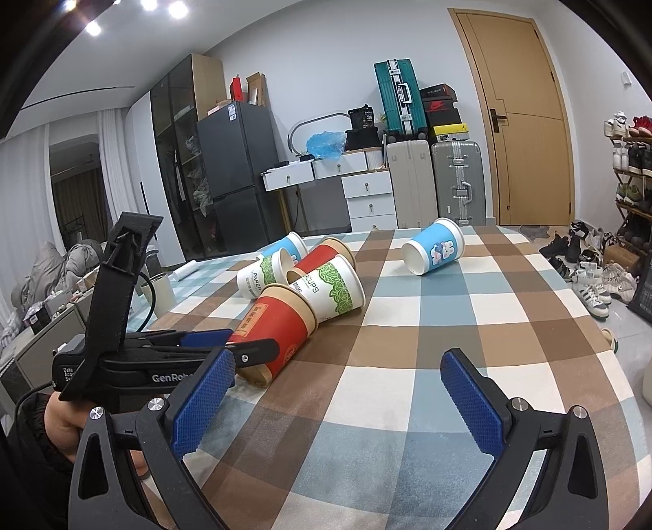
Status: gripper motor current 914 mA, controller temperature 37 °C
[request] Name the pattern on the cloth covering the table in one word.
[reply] Checked
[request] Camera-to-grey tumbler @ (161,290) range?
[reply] 52.8 cm
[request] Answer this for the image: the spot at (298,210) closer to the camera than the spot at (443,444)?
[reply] nope
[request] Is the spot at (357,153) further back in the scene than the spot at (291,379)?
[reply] yep
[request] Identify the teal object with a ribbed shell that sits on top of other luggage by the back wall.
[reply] It is a suitcase.
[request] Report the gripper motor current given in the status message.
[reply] The gripper motor current is 914 mA.
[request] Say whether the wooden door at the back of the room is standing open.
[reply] No, it's closed.
